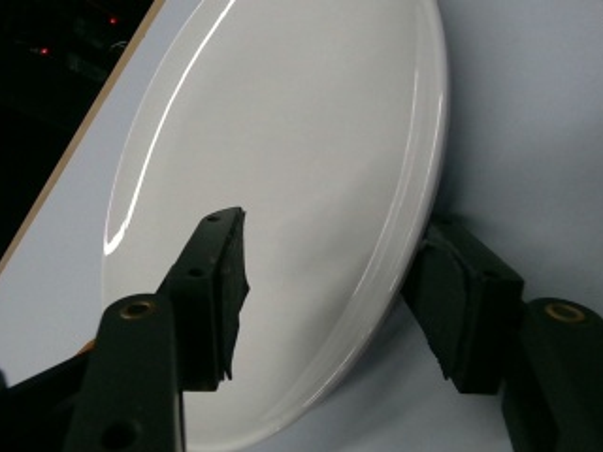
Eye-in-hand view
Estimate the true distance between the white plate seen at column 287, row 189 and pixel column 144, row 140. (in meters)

about 0.122 m

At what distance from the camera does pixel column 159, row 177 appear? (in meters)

about 0.222 m

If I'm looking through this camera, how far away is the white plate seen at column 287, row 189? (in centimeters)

about 14.7 cm

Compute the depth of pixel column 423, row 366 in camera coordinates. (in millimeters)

about 102 mm

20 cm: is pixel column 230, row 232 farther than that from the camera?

no

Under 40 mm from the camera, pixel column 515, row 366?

no

